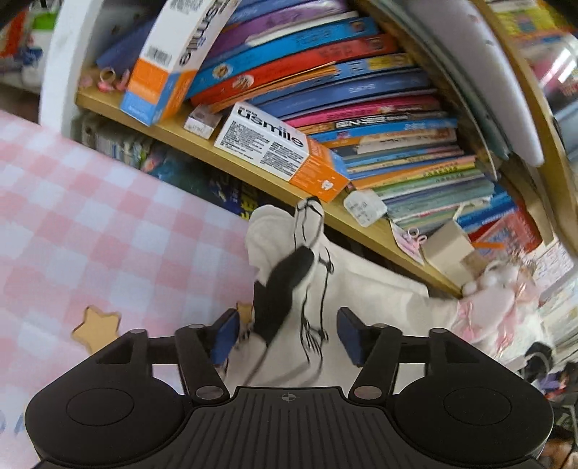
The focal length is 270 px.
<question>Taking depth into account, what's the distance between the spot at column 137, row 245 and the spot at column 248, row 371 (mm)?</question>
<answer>124</answer>
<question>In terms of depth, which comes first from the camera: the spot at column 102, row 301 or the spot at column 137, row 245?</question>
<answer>spot at column 102, row 301</answer>
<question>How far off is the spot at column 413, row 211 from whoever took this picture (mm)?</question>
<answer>369</answer>
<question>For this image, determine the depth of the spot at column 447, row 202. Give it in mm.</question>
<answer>357</answer>
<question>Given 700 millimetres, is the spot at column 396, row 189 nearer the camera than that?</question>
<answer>yes</answer>
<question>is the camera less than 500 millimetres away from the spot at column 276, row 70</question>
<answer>yes</answer>
